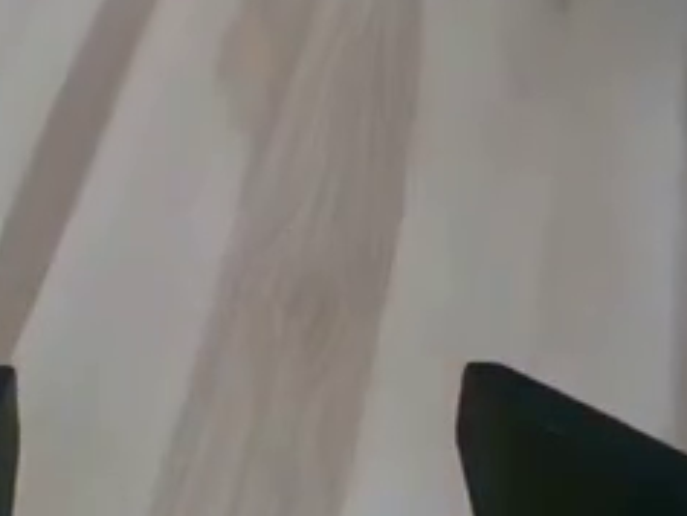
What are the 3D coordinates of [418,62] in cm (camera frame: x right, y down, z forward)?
(2.2, -6.3, 31.5)

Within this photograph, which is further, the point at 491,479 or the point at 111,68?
the point at 111,68

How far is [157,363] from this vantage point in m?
0.237

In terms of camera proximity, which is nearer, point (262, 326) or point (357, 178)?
point (262, 326)

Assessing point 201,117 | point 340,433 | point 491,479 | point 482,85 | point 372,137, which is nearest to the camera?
point 491,479

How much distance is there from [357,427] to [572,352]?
73mm

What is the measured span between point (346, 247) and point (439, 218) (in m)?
0.033

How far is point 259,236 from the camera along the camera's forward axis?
0.265 m

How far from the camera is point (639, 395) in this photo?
0.963 ft

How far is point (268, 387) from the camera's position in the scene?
0.812 ft

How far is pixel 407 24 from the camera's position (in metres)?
0.320

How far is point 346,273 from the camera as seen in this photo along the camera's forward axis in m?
0.271

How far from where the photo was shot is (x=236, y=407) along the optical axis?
0.793 ft

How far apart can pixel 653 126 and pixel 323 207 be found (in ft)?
0.422

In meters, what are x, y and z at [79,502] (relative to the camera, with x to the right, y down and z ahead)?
(-0.062, 0.058, 0.215)

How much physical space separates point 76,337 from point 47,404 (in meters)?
0.019

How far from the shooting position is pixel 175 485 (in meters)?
0.227

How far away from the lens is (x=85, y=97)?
26.0cm

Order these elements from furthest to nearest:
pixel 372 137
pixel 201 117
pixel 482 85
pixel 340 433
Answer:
pixel 482 85
pixel 372 137
pixel 201 117
pixel 340 433

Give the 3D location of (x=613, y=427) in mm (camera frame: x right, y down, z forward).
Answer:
(23, 15, 91)

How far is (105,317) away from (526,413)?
0.163 m

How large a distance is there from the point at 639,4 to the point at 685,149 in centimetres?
6.0
